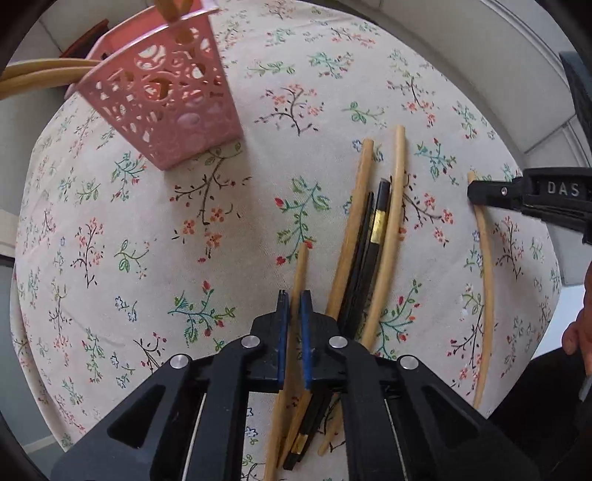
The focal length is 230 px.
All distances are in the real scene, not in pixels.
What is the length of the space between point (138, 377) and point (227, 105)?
19.0 cm

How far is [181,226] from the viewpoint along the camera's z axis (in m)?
0.133

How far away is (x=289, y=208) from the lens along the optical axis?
0.445 ft

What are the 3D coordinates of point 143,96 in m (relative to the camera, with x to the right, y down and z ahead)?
(-0.074, -0.071, 0.075)

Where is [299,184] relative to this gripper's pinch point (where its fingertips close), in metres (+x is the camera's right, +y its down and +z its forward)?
(0.003, -0.071, 0.008)

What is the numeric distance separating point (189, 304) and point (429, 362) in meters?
0.159

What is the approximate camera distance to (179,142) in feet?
0.403

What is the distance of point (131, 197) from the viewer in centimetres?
13.7

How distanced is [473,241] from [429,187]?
0.054 metres

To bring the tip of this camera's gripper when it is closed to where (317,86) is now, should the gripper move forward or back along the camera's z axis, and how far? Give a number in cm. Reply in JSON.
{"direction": "forward", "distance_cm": 2.6}

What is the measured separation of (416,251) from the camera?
13.1 cm

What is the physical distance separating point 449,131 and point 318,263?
167 millimetres

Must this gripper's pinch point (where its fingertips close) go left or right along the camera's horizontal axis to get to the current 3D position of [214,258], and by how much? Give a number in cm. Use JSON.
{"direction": "left", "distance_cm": 4.9}

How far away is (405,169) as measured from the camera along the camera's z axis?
0.143 meters

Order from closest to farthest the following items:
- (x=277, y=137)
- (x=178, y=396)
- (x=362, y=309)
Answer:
(x=178, y=396) → (x=362, y=309) → (x=277, y=137)

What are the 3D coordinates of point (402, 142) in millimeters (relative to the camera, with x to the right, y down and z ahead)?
(78, -73, 142)

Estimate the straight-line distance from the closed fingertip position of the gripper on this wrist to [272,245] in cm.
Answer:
3.5

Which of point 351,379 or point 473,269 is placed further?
point 473,269

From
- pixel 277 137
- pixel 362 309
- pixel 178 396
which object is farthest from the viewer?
pixel 277 137

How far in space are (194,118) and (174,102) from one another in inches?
0.77

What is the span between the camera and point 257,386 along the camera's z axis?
0.067 metres

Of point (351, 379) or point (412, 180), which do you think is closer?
point (351, 379)

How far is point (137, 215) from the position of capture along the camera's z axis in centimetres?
13.4

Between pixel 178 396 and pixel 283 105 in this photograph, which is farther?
pixel 283 105

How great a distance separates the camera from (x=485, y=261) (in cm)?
12.9

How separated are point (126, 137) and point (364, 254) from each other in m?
0.157

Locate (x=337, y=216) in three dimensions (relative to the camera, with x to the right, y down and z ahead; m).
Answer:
(0.025, -0.015, 0.135)
